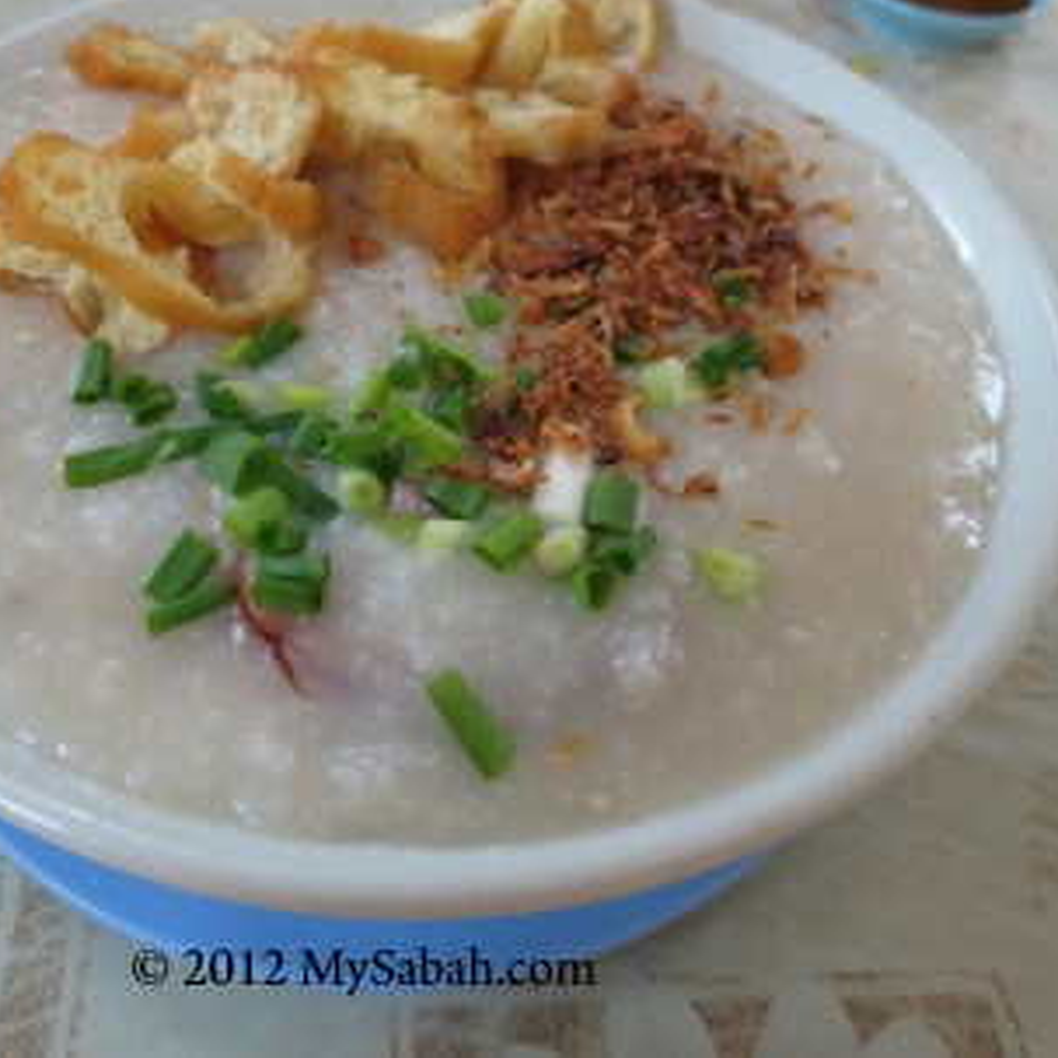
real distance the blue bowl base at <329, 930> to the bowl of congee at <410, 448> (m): 0.072
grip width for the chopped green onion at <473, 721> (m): 0.006
